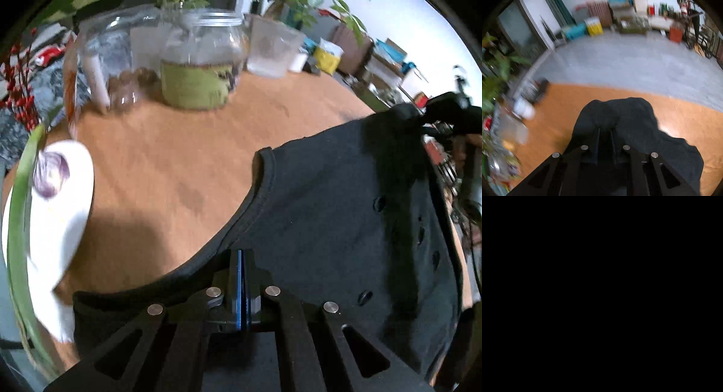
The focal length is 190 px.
From where this photo was taken, how far away is point (375,269)? Reply in plain English. Answer: The distance between the camera and point (375,269) comes out to 147 mm.
depth from camera for the black shirt @ (346,229)
Reply in plain English. Answer: The z-distance from the camera to the black shirt @ (346,229) is 157 mm.
Okay, point (271,147) versus point (106,320): which one's closer to the camera? Reply in plain English. Answer: Weighing point (271,147) against point (106,320) for camera distance, the nearer is point (106,320).
Determine whether point (220,185) is located at a distance greater than 300 mm from the camera. Answer: No
Report the depth value at point (215,207). Reply in plain English. Answer: Point (215,207) lies at roughly 151 mm from the camera.
Please report the distance between the lens and point (245,140). Reply in plain English. Answer: By my estimate, point (245,140) is 188 mm from the camera.
The black shirt @ (346,229) is how far from point (215,207)? Reply in plain English. Answer: Measured in 3D, the distance from point (215,207) to the black shirt @ (346,229) is 126 mm.
